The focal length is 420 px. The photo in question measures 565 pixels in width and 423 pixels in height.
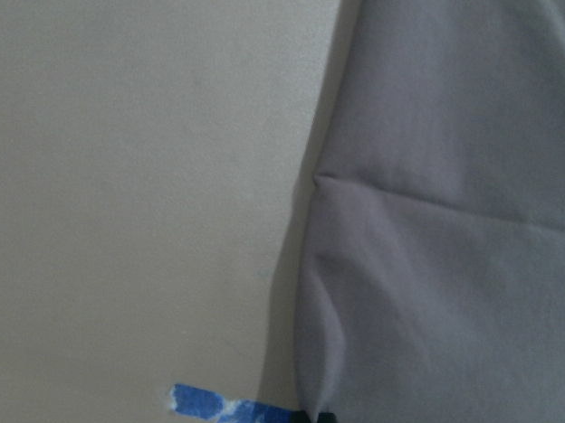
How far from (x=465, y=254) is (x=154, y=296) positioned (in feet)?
0.44

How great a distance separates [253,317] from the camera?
16.2cm

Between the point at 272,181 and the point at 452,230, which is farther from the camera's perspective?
the point at 452,230

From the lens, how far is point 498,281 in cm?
19.2

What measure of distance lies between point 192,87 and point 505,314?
6.61 inches

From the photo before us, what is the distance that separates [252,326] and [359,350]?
44 millimetres

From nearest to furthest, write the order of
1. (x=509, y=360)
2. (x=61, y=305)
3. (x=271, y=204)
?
(x=61, y=305) < (x=271, y=204) < (x=509, y=360)

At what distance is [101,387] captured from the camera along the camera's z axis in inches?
5.74

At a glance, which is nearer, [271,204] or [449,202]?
[271,204]

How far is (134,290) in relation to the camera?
151mm

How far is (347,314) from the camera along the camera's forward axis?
169 mm

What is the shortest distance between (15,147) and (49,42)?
0.04 metres

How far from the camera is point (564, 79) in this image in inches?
8.11

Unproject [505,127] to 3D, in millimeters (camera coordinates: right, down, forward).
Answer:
(106, -40, 200)

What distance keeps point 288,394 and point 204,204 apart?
0.266 ft

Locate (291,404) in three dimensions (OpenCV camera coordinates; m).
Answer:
(0.003, 0.076, 0.165)

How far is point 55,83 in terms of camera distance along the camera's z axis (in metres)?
0.15

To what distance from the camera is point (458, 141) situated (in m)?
0.19

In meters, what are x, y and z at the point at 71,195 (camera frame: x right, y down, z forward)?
(-0.073, -0.005, 0.146)

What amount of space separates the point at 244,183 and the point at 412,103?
85mm

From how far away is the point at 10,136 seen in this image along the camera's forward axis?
0.464ft

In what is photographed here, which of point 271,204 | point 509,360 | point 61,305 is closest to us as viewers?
point 61,305
